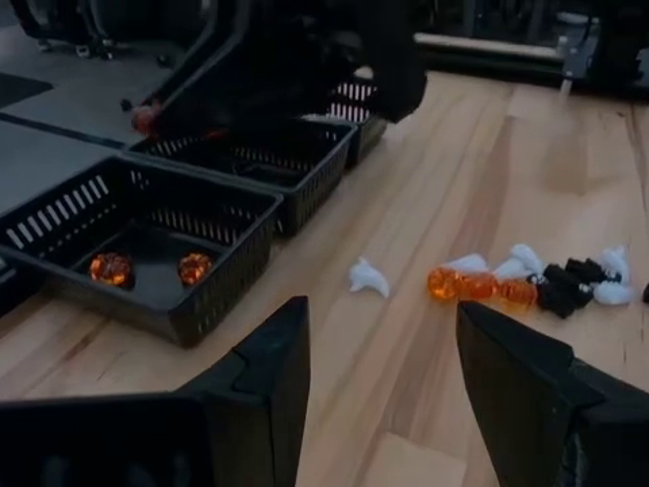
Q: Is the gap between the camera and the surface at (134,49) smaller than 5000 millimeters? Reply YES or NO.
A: YES
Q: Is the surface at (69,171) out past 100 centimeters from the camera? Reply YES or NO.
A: YES
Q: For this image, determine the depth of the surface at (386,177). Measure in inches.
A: Roughly 15.6 inches
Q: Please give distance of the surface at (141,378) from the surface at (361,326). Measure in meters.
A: Roughly 0.126 meters
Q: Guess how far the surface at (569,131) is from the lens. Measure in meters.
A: Roughly 0.447 meters
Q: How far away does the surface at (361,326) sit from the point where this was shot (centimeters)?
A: Roughly 26.5 centimeters
